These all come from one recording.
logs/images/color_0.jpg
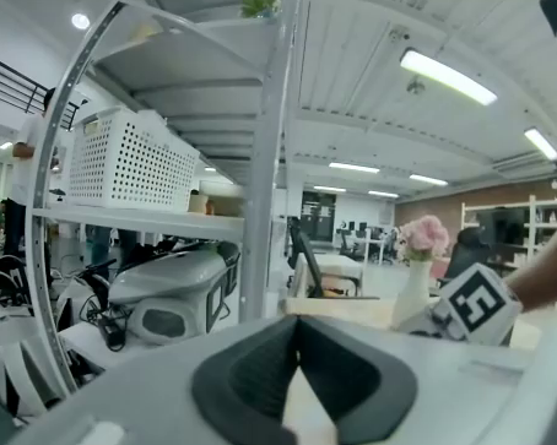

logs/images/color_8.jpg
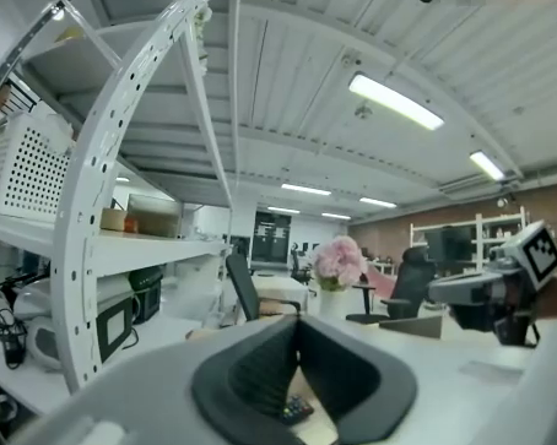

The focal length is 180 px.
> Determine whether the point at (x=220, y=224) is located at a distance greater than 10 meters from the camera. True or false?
False
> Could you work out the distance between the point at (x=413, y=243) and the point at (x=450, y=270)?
About 1.22 meters
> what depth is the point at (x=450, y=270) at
About 3.17 meters
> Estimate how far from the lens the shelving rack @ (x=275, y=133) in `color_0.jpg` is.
About 0.22 meters
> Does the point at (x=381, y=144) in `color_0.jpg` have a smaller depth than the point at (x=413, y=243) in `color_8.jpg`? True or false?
True
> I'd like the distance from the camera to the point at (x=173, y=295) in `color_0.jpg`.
About 0.43 meters
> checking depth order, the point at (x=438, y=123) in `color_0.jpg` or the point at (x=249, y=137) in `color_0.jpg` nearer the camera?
The point at (x=249, y=137) in `color_0.jpg`
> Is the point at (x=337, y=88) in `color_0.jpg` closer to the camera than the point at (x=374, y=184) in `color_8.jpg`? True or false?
True
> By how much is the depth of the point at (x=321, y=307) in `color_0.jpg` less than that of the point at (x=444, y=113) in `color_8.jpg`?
1.08 meters
